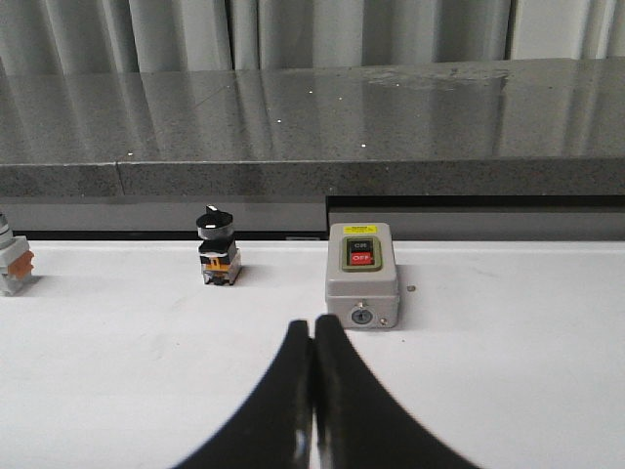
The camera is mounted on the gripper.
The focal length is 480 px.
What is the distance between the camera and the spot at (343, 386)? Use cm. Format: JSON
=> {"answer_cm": 8.1}
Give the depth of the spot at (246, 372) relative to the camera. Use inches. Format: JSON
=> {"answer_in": 14.2}
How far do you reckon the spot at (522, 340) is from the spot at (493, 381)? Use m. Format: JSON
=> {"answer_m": 0.055}
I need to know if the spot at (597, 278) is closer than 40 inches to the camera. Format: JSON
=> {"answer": true}
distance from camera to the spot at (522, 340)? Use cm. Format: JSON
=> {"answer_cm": 37.7}
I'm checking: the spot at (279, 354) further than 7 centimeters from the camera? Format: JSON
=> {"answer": true}
